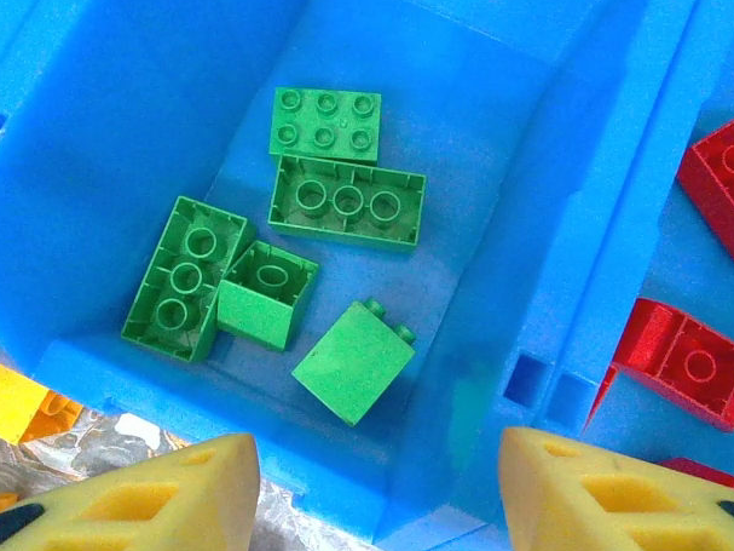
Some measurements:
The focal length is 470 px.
The depth at the surface at (714, 285) is 22.0 cm.
The camera is separated from the surface at (127, 248) by 18.0 cm.
The distance from the camera to the surface at (558, 164) is 14.4 cm.
The depth of the surface at (651, 208) is 11.2 cm.
